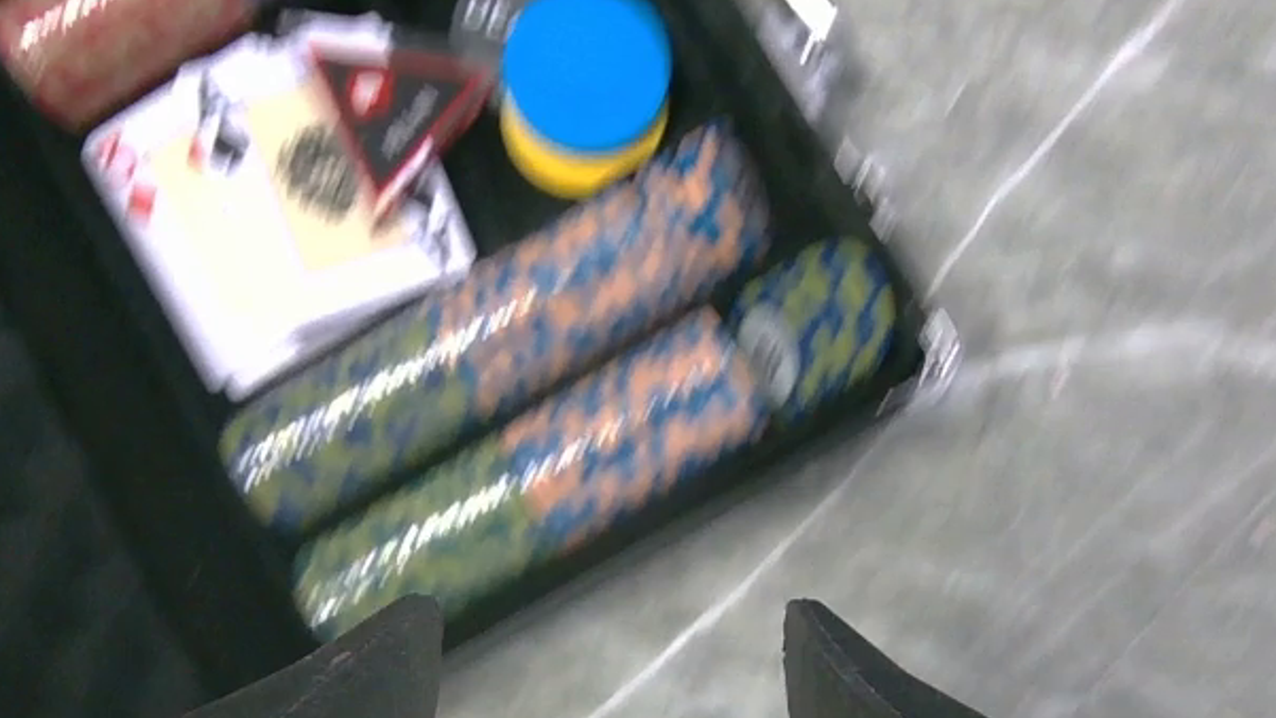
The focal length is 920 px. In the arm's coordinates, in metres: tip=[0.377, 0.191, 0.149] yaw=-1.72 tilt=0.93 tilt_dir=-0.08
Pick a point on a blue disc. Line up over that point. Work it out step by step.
Blue disc: pixel (584, 64)
Where the gripper would land: (665, 585)
Error right in the image ~ -0.022 m
Error up in the image ~ 0.155 m
Image right, in the arm's axes = (cos(yaw), sin(yaw)) = (cos(-1.72), sin(-1.72)) = (-0.149, -0.989)
Image up, in the arm's axes = (-sin(yaw), cos(yaw)) = (0.989, -0.149)
Move = error right * image right + error up * image up = -0.022 * (-0.149, -0.989) + 0.155 * (0.989, -0.149) = (0.157, -0.001) m
Goal = tip + move = (0.377, 0.191) + (0.157, -0.001) = (0.534, 0.190) m
Distance to move = sqrt(0.157**2 + (-0.001)**2) = 0.157 m
Lined up already (within 0.02 m)? 0.157 >= 0.02, so no
